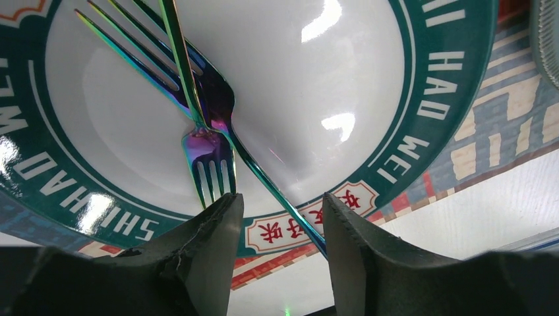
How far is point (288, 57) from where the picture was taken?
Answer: About 11.3 centimeters.
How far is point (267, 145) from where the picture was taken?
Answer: About 14.5 centimeters.
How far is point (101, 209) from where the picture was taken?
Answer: About 14.4 centimeters.
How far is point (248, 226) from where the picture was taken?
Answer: About 18.2 centimeters.
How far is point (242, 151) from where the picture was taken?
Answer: About 14.2 centimeters.
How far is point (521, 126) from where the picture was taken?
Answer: About 17.3 centimeters.
